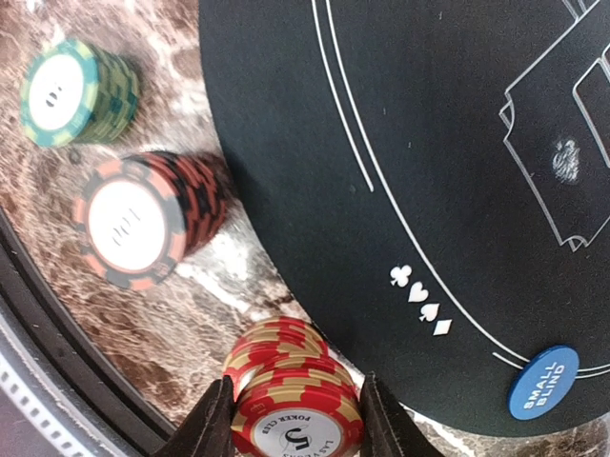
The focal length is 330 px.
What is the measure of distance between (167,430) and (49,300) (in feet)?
0.313

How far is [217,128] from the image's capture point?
0.374 feet

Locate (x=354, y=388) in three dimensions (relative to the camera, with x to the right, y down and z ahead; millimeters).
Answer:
(16, 46, 85)

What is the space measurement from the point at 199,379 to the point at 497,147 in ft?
0.542

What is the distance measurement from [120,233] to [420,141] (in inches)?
4.18

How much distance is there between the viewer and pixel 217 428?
64mm

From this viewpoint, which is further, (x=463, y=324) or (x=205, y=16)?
(x=463, y=324)

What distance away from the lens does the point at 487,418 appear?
13.6cm

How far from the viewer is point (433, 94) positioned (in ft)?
0.354

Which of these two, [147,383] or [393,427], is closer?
[393,427]

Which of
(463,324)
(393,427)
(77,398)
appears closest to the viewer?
(393,427)

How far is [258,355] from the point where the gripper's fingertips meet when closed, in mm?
21

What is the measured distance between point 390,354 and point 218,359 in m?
0.076

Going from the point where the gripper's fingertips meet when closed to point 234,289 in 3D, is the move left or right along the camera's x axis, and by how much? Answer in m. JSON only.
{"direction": "left", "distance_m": 0.025}

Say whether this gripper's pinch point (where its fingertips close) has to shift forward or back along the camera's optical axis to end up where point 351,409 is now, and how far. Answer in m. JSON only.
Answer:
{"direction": "back", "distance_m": 0.019}

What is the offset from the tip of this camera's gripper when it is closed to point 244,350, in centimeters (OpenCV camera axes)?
(-1.9, -0.8, 1.8)

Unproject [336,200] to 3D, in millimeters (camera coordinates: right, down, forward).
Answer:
(15, -10, 118)

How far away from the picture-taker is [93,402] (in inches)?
5.81

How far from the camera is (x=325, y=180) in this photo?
0.382 ft

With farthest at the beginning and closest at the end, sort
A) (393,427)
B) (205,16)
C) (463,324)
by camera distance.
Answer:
(463,324)
(205,16)
(393,427)

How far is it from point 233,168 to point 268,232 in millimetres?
27

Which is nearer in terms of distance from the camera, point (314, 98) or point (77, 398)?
point (314, 98)

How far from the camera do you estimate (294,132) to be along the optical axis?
0.113 m

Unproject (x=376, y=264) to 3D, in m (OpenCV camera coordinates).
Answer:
(0.030, 0.013, 0.122)

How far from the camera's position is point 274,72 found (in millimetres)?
109

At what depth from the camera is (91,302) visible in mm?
134

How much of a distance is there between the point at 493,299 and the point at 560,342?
61 millimetres
